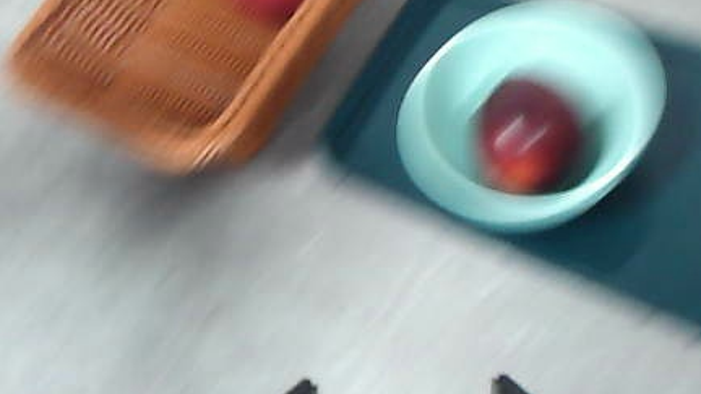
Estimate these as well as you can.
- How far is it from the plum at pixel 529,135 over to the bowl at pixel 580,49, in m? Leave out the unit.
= 0.071
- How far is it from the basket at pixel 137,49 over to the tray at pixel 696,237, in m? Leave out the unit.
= 0.393
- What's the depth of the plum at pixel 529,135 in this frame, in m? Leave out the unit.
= 0.359
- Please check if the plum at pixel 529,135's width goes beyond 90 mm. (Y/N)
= N
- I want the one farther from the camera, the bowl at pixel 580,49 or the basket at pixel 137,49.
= basket
